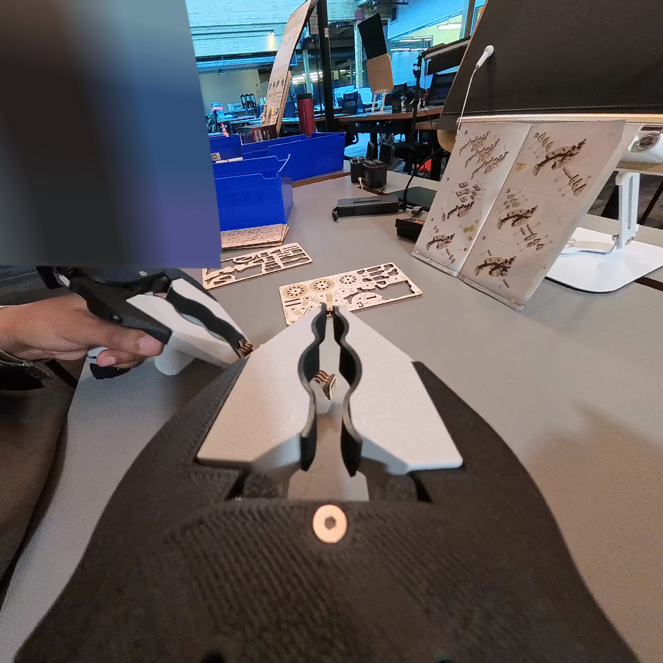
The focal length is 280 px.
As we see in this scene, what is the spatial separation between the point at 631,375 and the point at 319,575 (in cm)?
29.6

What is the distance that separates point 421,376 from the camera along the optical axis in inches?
3.46

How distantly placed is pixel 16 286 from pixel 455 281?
11.422ft

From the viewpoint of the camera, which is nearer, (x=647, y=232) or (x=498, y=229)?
(x=498, y=229)

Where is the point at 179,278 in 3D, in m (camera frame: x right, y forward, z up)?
(-0.143, 0.261, 0.050)

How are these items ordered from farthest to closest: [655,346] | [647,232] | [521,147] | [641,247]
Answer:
[647,232] → [641,247] → [521,147] → [655,346]

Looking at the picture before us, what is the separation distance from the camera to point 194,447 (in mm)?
67

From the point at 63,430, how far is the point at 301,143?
887 millimetres

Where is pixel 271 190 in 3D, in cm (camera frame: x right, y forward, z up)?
(-11.2, 52.1, 26.4)

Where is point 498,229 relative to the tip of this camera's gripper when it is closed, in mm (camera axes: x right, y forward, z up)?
(185, 155, 98)

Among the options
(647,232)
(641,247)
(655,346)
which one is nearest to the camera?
(655,346)

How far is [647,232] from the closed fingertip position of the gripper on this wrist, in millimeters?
530

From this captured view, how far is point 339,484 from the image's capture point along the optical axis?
17.9 cm

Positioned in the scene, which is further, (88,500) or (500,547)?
(88,500)

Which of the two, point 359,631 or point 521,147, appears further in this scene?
point 521,147

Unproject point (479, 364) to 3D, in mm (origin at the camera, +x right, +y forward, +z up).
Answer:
(129, 243, -29)

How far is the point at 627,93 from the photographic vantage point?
231 mm

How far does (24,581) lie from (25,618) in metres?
0.020

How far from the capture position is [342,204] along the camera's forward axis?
587 millimetres

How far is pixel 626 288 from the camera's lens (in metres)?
0.305

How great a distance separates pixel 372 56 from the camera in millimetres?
2282

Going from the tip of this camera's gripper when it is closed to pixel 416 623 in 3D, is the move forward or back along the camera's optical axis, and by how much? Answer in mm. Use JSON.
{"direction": "back", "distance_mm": 113}

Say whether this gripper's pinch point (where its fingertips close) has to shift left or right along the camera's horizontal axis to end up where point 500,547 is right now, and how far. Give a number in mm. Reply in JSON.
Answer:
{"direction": "right", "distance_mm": 29}

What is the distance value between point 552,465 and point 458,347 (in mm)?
113

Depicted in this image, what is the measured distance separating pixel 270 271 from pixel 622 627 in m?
0.430

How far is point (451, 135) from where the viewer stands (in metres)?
0.387

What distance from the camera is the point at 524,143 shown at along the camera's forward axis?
11.14 inches
